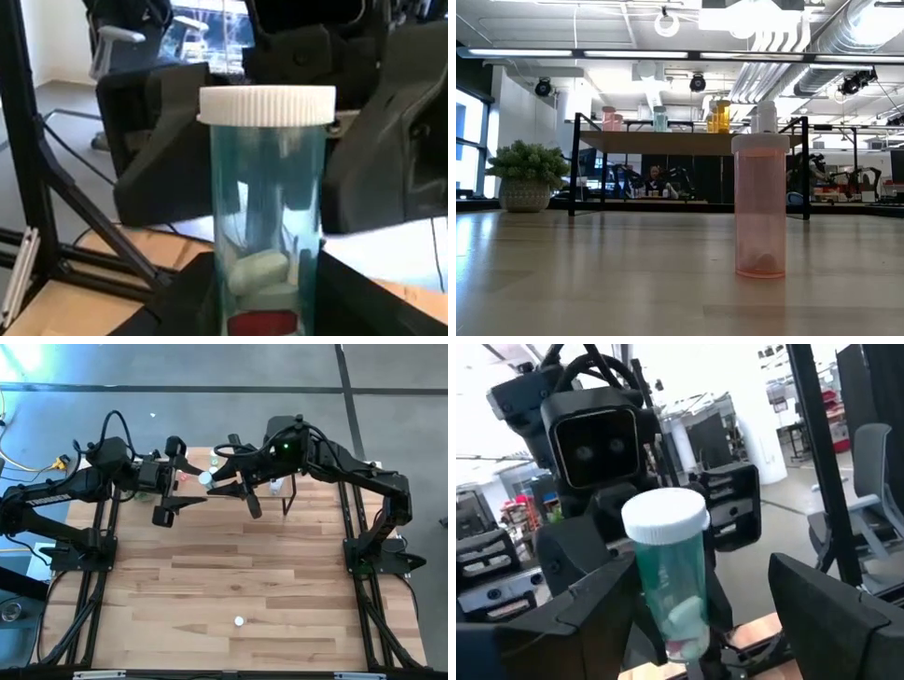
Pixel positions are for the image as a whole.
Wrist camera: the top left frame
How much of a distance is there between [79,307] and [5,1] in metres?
0.449

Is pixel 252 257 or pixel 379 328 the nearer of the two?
pixel 379 328

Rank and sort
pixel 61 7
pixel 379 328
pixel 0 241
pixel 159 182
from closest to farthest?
1. pixel 379 328
2. pixel 159 182
3. pixel 0 241
4. pixel 61 7

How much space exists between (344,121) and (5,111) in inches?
21.19

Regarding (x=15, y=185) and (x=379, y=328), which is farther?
(x=15, y=185)

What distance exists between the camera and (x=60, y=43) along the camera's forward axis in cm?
364.7

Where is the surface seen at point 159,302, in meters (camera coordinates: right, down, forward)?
(-0.011, 0.024, 0.075)

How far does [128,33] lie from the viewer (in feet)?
8.523

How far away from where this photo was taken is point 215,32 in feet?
10.344

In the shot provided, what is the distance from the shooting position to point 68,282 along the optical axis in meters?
0.711

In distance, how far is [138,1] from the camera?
8.815 feet

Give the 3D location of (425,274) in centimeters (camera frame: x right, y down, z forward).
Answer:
(96.1, 51.0, 200.1)

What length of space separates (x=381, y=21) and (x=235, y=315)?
13.9 cm

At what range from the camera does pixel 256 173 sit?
0.082m

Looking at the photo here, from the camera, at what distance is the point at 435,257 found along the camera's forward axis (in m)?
2.122

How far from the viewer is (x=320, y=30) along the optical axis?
0.172 metres

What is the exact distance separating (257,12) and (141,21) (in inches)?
107.26
